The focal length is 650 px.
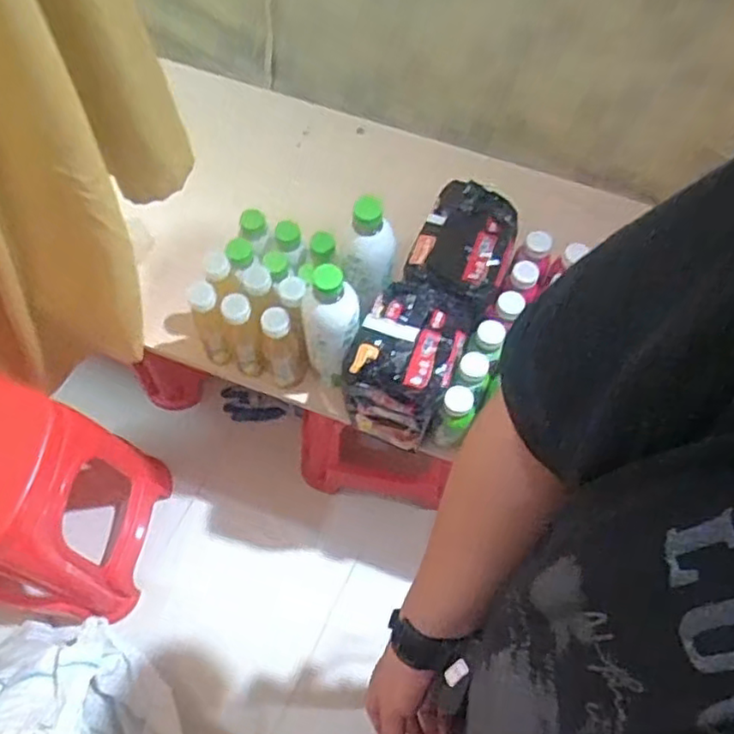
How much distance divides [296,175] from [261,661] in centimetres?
98.3

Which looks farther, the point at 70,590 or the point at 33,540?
the point at 70,590

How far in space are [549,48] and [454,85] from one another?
0.599ft

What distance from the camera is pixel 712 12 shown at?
3.591ft

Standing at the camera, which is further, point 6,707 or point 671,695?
point 6,707

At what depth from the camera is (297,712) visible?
123.1 centimetres

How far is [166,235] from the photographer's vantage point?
1.221m

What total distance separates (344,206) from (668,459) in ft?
3.918

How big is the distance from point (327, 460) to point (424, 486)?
0.217 meters

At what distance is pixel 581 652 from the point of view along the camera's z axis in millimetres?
302

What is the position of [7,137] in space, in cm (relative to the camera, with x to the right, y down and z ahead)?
(-45.1, -27.8, 86.6)

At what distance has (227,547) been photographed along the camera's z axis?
1382 millimetres

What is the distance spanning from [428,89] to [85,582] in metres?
1.142

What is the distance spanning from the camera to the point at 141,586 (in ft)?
4.303

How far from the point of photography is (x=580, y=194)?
1.362m

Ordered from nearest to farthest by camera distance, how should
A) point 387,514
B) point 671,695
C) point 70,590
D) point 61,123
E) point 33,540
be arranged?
1. point 671,695
2. point 61,123
3. point 33,540
4. point 70,590
5. point 387,514

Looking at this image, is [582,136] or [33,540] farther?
[582,136]

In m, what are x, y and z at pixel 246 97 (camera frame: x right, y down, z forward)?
(-0.225, -0.484, 1.304)

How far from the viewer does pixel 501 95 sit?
129.2 cm

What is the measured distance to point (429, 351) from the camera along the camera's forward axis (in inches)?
36.91

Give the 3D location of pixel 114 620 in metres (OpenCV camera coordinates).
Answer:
(-0.531, 0.533, 1.287)

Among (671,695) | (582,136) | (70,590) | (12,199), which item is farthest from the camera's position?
(582,136)

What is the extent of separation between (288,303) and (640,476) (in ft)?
2.355
